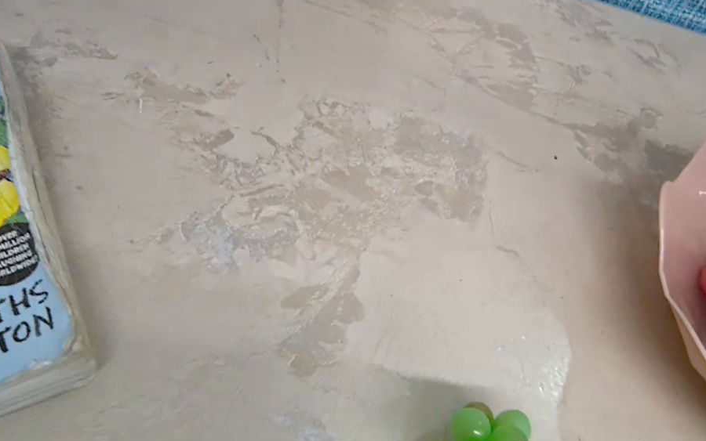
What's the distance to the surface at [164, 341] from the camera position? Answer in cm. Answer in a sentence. The distance from the camera to the surface at [164, 341] is 28.3cm.
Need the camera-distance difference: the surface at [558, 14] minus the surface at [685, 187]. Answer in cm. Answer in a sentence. The depth of the surface at [558, 14] exceeds that of the surface at [685, 187] by 17.2cm.
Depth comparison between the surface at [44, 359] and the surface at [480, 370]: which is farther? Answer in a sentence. Of the surface at [44, 359] and the surface at [480, 370], the more distant from the viewpoint is the surface at [480, 370].
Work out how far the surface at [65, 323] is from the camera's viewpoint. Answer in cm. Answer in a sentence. Seen from the camera, the surface at [65, 323] lies at a depth of 24.3cm.
